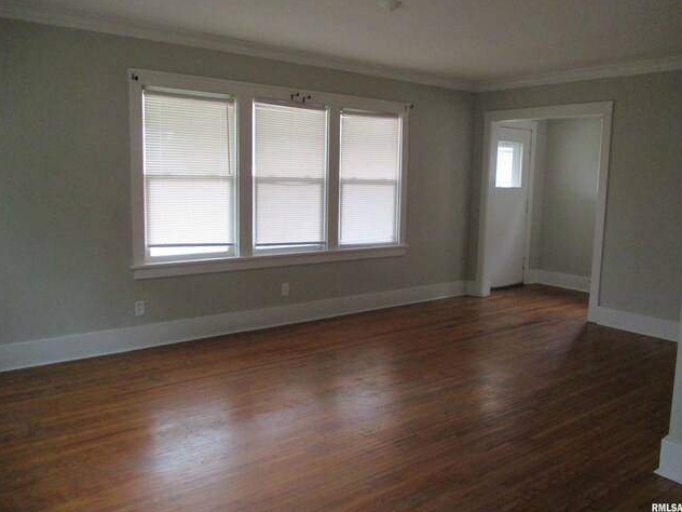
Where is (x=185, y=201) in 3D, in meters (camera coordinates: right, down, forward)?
(-1.33, -0.46, 4.68)

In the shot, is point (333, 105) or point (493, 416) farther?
point (333, 105)

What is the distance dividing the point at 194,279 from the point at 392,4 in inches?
108

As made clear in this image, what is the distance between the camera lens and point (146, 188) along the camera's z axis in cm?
446

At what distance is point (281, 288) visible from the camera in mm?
5363

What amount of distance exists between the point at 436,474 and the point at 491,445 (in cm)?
47

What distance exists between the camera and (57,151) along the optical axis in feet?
13.3

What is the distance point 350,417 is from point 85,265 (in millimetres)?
2397

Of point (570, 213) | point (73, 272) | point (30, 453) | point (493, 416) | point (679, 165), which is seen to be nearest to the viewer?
point (30, 453)

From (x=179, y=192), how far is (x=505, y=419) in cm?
310

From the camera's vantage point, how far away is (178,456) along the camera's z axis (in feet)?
9.41

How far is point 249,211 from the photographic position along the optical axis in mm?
5035

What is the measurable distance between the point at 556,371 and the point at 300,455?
2.34 metres

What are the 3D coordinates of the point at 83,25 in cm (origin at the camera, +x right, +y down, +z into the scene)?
(-189, -169, 403)

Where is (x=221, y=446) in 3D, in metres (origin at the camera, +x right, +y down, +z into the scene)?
(-0.65, 1.03, 2.97)

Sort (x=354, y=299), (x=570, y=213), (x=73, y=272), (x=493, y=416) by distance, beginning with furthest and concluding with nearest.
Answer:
1. (x=570, y=213)
2. (x=354, y=299)
3. (x=73, y=272)
4. (x=493, y=416)

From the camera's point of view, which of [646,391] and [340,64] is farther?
[340,64]

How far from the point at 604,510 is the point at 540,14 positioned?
305cm

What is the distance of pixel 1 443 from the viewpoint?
2.96 meters

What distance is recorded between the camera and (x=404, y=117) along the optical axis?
603cm

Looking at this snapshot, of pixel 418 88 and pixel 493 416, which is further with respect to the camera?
pixel 418 88

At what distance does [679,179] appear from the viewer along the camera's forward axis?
498 centimetres

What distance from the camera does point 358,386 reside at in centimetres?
388
